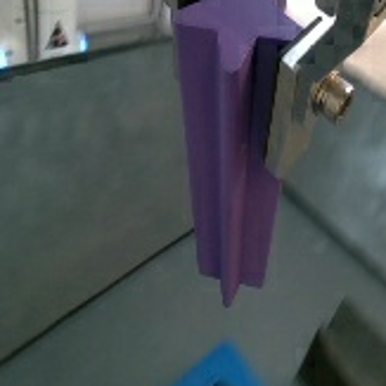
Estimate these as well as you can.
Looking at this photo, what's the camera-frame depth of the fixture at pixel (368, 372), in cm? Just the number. 45.3
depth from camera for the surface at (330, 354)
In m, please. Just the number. 0.392
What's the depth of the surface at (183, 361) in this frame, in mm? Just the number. 427
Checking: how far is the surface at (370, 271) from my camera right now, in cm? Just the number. 57.7
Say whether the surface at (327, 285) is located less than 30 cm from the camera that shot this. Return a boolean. False
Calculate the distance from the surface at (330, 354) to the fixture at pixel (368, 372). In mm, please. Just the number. 101
